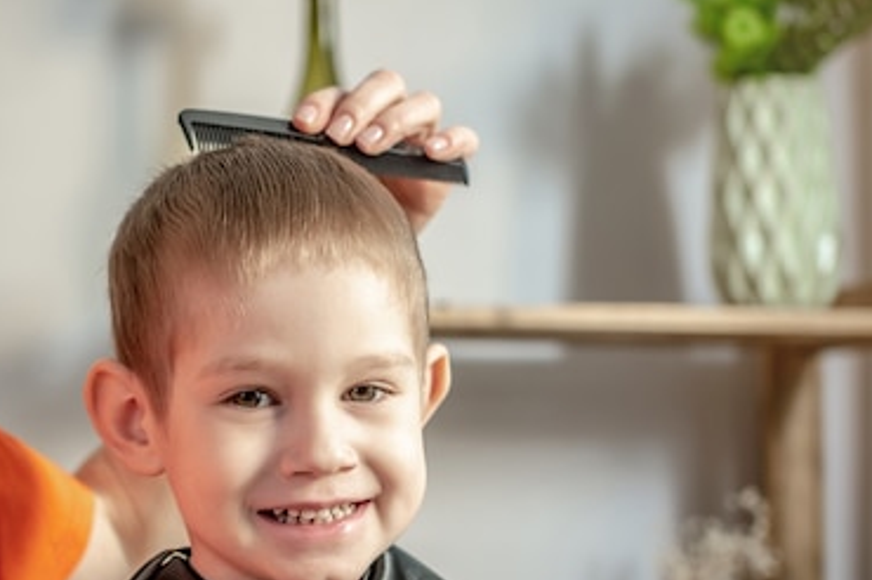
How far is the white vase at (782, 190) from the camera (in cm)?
262.9
